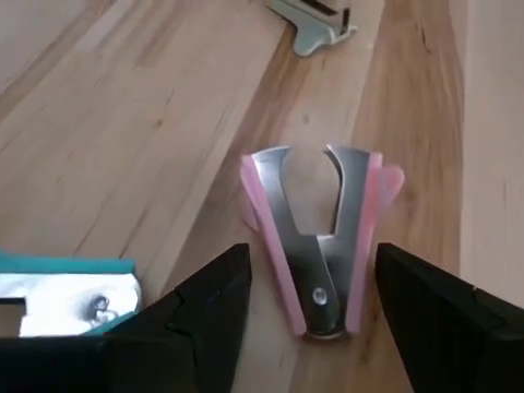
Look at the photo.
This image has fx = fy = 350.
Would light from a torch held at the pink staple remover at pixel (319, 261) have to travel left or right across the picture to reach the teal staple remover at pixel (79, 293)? left
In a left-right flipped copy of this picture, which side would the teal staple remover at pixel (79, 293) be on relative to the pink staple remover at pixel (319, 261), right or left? right
